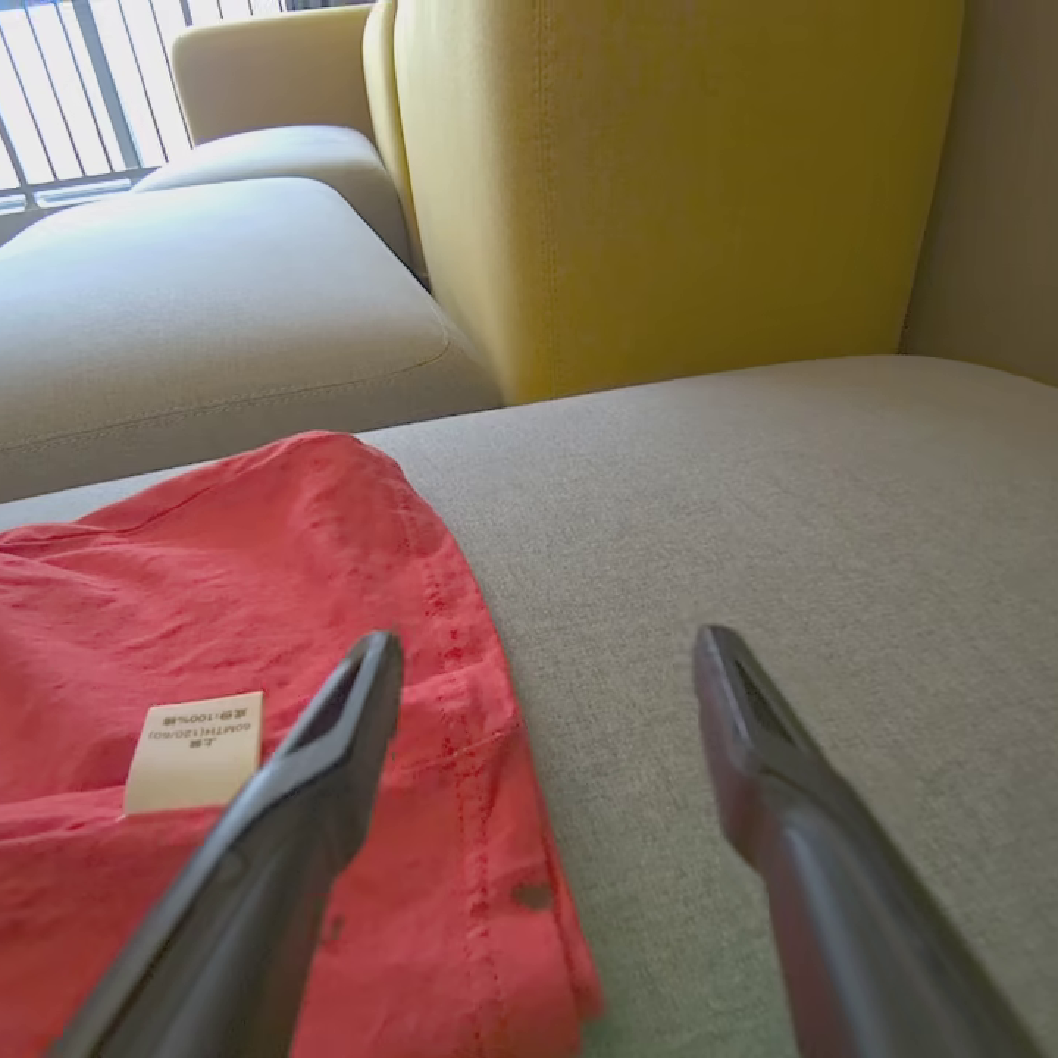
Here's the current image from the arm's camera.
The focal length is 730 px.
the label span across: 3cm
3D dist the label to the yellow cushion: 45cm
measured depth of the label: 16cm
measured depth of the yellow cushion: 46cm
